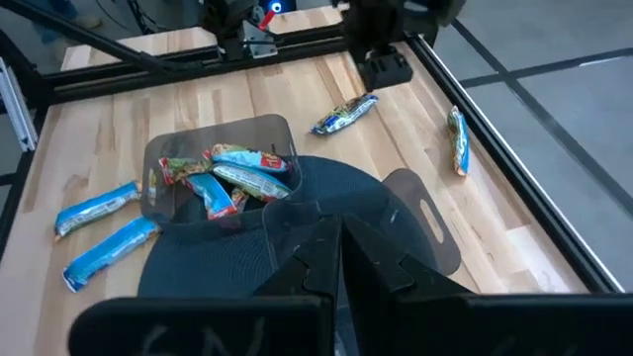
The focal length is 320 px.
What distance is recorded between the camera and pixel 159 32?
165.8 centimetres

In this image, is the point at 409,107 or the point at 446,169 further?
the point at 409,107

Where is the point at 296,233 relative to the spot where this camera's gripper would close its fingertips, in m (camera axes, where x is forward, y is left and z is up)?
(0.327, 0.036, -0.059)

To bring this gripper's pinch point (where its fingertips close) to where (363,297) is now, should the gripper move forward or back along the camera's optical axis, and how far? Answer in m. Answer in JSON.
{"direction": "back", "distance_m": 0.031}

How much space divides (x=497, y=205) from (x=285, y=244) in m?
0.308

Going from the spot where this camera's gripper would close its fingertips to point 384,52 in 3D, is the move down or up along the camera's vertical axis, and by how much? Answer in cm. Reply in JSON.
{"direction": "up", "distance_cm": 17.3}

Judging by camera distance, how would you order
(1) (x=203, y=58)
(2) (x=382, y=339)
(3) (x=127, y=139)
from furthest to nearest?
1. (1) (x=203, y=58)
2. (3) (x=127, y=139)
3. (2) (x=382, y=339)

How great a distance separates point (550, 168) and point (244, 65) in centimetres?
155.9

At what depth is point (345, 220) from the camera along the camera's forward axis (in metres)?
0.099

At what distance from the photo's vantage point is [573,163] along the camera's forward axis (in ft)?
5.071

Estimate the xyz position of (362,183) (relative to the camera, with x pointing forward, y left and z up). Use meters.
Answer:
(0.485, -0.071, -0.011)

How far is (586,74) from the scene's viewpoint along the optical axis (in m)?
1.919

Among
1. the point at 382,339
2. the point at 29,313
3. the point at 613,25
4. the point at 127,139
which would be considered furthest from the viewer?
the point at 613,25

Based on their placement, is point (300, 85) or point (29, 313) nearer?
point (29, 313)

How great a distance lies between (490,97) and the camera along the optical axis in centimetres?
181.8

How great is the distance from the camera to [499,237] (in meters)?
0.433

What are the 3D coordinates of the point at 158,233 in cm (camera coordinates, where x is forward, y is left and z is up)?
(44.6, 21.7, -8.0)

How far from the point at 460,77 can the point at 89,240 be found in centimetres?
201.5

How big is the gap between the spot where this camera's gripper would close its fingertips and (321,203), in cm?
34.7

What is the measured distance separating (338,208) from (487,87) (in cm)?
180.8

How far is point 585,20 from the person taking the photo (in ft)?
7.384

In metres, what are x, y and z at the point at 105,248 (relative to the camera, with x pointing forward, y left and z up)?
(0.413, 0.270, -0.094)

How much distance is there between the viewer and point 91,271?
403mm

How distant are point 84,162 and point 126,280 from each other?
0.233 metres

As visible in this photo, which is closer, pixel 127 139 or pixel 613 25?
pixel 127 139

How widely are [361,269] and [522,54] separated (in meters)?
2.494

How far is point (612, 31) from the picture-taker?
2161mm
